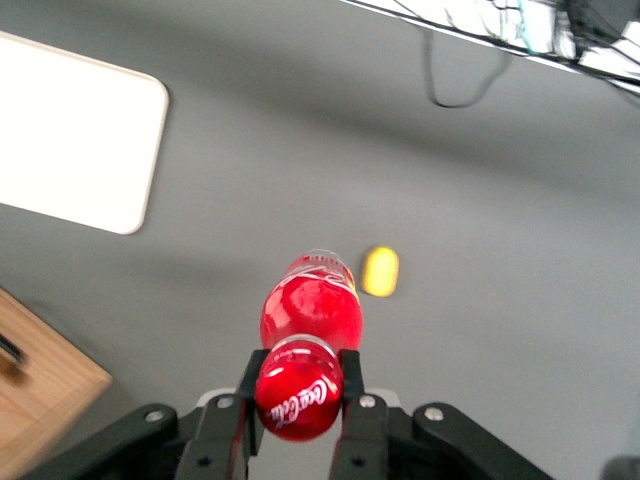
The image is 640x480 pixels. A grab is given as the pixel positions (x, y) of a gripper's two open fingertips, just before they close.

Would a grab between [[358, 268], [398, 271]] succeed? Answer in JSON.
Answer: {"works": true}

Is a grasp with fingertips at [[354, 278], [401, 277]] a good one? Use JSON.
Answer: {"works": true}

